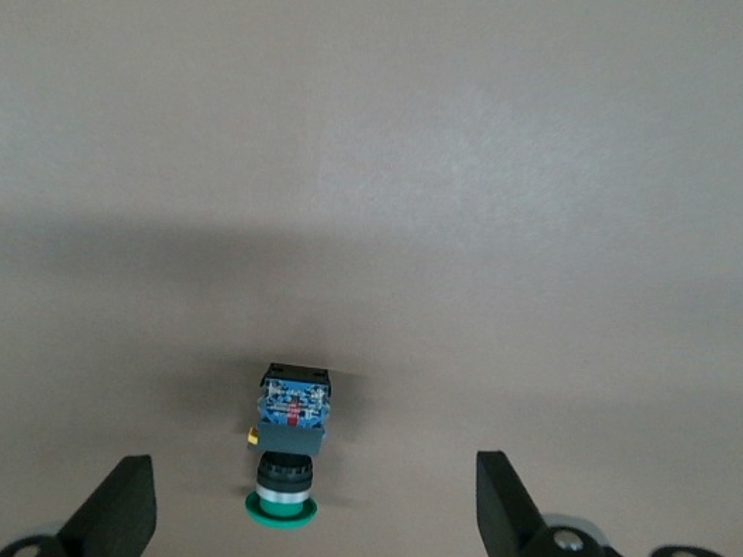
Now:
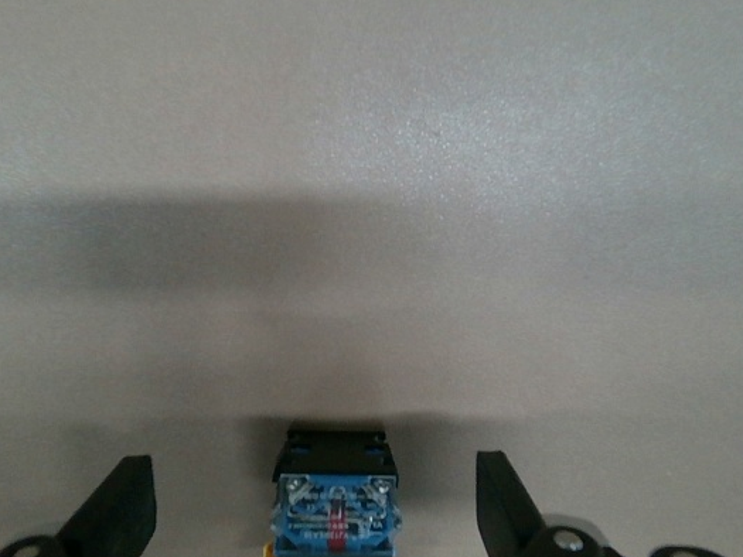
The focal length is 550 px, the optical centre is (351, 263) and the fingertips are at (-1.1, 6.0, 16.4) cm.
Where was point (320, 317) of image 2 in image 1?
[293, 297]
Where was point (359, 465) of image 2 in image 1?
[309, 378]
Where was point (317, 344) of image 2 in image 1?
[292, 313]
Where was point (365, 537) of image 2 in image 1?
[308, 419]
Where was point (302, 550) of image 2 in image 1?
[273, 422]
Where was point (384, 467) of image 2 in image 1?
[323, 381]
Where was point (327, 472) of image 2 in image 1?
[291, 380]
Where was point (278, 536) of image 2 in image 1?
[260, 413]
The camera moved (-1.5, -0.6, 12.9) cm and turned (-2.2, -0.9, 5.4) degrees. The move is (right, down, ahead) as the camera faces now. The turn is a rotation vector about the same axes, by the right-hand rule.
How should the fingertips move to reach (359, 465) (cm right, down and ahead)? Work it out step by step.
In image 1: (309, 378)
Lens distortion: small
Corrected for the turn = (309, 378) rotated by (2.2, 0.9, -5.4) degrees = (328, 359)
Shift in y = 359 − 465 = -106 px
Pixels from centre = 359 − 263 = 96 px
Depth = (focal length × move down − pixels from centre × move ahead) / shift = (550 × (-0.6) − 96 × 12.9) / (-106) = (-330 − 1238.4) / (-106) = -1568.4 / (-106) = 14.8 cm
Right of the camera = (x − centre x) × depth / focal length = (359 − 351) × 14.8 / 550 = 0.2 cm
Down from the camera = (y − centre y) × depth / focal length = (465 − 263) × 14.8 / 550 = 5.4 cm
Offset = (right, down, depth) − fingertips = (0.2, 5.4, 14.8) − (-1.1, 6.0, 16.4) = (1.3, -0.6, -1.6) cm
Between the fingers? yes
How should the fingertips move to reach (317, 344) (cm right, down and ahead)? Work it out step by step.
In image 1: (292, 313)
Lens distortion: small
Corrected for the turn = (292, 313) rotated by (2.2, 0.9, -5.4) degrees = (305, 297)
Shift in y = 297 − 344 = -47 px
Pixels from centre = 297 − 263 = 34 px
Depth = (focal length × move down − pixels from centre × move ahead) / shift = (550 × (-0.6) − 34 × 12.9) / (-47) = (-330 − 438.6) / (-47) = -768.6 / (-47) = 16.4 cm
Right of the camera = (x − centre x) × depth / focal length = (317 − 351) × 16.4 / 550 = -1.0 cm
Down from the camera = (y − centre y) × depth / focal length = (344 − 263) × 16.4 / 550 = 2.4 cm
Offset = (right, down, depth) − fingertips = (-1.0, 2.4, 16.4) − (-1.1, 6.0, 16.4) = (0.1, -3.6, 0.0) cm
Between the fingers? no
